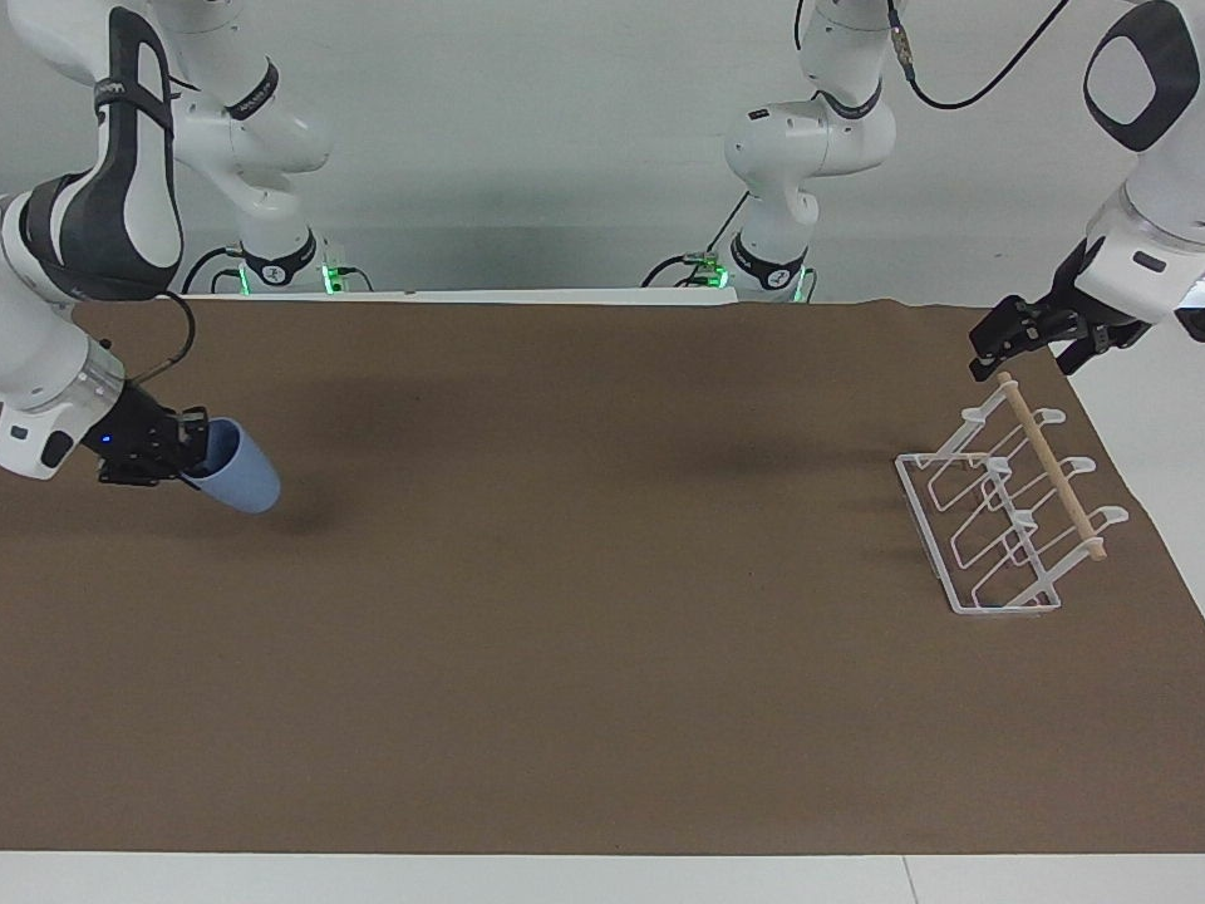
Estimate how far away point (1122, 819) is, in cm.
81.3
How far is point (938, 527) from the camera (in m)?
1.009
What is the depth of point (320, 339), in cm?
119.3
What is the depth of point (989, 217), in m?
1.908
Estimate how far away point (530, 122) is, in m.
1.663
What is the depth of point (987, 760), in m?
0.842
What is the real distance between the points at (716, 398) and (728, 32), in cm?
84.8
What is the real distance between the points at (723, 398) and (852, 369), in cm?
21.1
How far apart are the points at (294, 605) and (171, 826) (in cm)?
25.9
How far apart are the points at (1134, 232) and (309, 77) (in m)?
1.447
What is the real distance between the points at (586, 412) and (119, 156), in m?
0.675
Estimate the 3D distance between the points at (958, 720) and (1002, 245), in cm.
158.7
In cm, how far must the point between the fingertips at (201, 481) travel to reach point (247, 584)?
15.9
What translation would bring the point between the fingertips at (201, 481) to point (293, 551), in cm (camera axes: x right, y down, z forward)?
6.9, 9.3, 11.4
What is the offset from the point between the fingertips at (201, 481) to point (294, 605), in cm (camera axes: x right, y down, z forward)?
8.3, 15.3, 7.3
